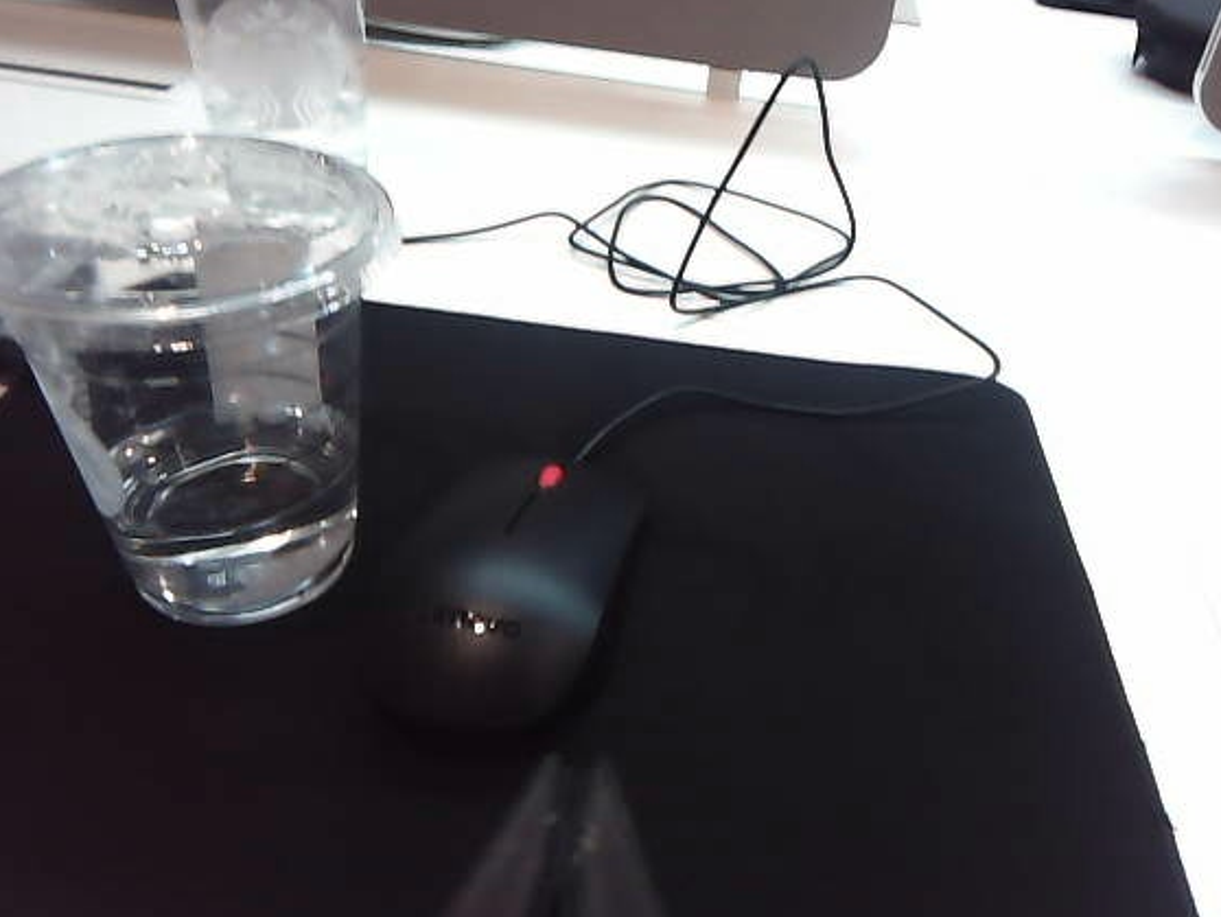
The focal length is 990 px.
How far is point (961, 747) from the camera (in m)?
0.26
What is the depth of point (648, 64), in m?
0.72
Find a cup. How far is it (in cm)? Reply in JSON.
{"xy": [204, 397], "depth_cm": 21.8}
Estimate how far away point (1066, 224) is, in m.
0.55
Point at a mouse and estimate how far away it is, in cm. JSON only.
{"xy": [497, 602], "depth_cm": 24.5}
